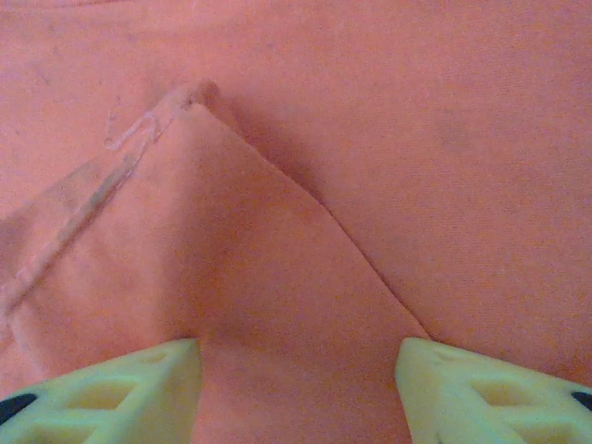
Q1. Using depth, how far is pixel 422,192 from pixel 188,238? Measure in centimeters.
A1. 6.1 cm

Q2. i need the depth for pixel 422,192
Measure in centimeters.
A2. 9.0 cm

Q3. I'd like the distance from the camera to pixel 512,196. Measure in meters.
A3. 0.084 m

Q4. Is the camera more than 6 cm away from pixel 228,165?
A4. yep

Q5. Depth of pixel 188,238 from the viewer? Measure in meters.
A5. 0.095 m

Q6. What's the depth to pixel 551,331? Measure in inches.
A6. 3.3 in

